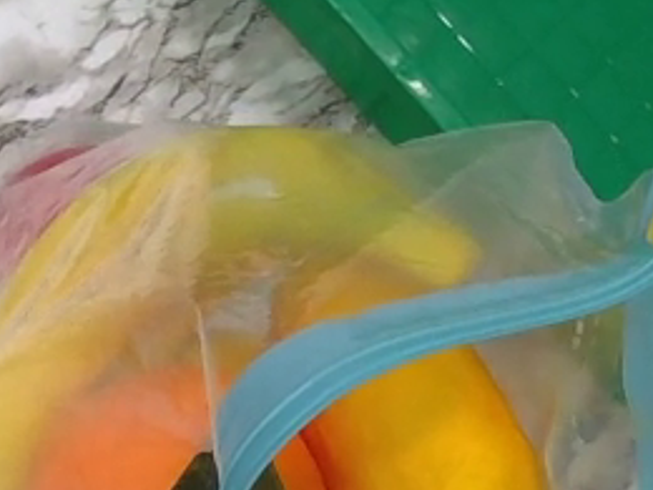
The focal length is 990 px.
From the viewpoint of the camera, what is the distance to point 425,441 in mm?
224

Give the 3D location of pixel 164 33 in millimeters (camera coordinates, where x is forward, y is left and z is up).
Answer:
(407, 66, 85)

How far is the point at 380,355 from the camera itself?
0.14 m

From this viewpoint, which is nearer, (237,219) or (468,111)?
(237,219)

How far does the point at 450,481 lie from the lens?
0.724 ft

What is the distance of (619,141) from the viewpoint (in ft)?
1.50

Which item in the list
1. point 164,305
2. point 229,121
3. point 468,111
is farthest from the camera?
point 468,111

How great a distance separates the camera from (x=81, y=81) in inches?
15.45

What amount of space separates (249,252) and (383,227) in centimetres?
3.1

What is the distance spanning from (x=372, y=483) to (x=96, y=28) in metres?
0.25

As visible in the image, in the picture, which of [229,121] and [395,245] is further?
[229,121]

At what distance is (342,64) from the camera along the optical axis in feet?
1.31

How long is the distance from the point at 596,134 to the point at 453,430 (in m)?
0.26

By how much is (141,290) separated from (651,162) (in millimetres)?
311

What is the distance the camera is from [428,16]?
0.44 metres

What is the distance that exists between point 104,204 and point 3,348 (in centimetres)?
4.0

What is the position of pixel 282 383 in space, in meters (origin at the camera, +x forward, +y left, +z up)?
(0.134, 0.006, -0.019)

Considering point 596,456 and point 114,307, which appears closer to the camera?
point 114,307

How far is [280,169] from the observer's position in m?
0.23

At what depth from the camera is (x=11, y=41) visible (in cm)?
38.8

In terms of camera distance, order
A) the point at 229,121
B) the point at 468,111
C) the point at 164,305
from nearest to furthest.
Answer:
the point at 164,305, the point at 229,121, the point at 468,111

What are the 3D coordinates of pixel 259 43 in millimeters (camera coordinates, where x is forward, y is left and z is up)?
(419, 28, 82)

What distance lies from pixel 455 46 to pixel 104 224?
25.7 cm
